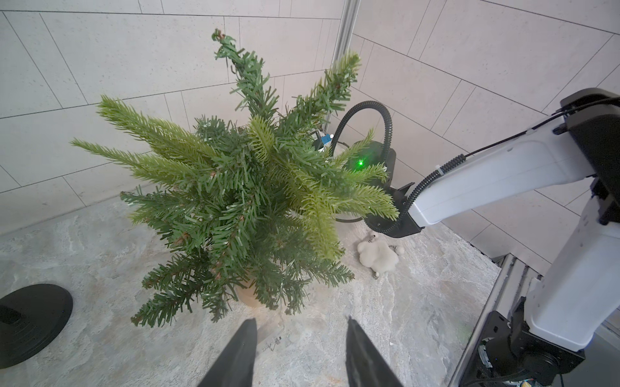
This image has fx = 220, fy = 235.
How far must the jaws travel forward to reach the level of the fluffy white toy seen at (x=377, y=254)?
Projected onto the approach axis, the distance from the fingertips to the fluffy white toy seen at (x=377, y=254) comes to 33.0 cm.
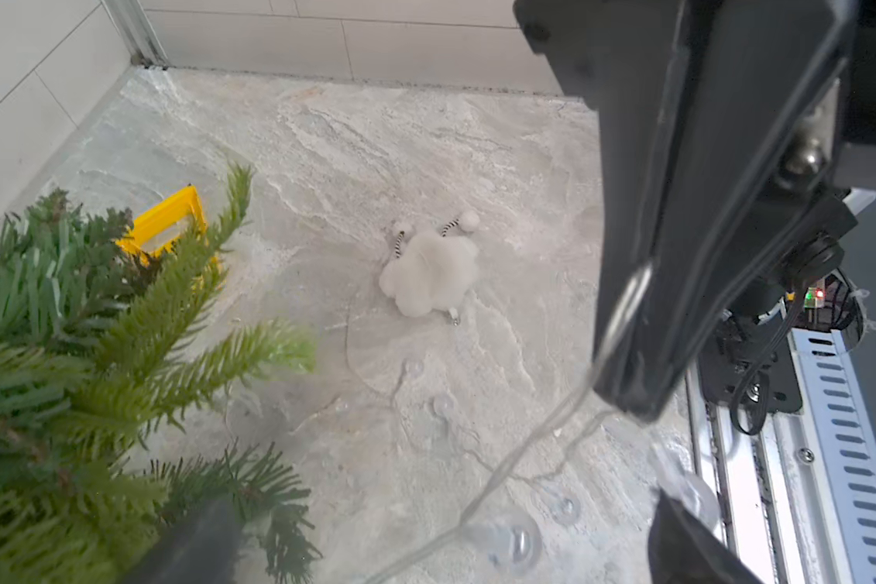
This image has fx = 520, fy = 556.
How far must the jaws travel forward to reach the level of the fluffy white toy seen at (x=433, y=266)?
Projected onto the approach axis, the distance from the fingertips to the fluffy white toy seen at (x=433, y=266) comes to 35.7 cm.
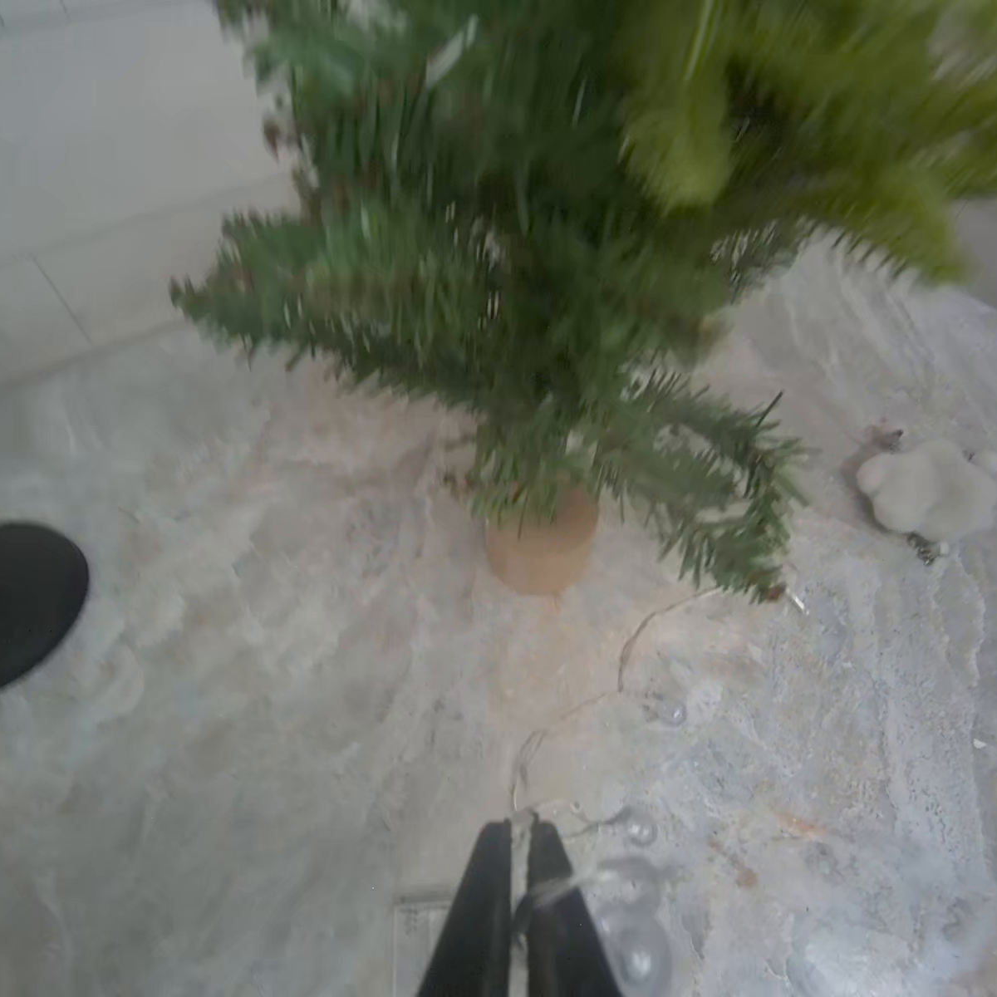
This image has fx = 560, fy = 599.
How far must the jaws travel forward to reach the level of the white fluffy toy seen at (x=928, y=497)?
Projected onto the approach axis, the distance from the fingertips to the white fluffy toy seen at (x=928, y=497) comes to 31.0 cm.
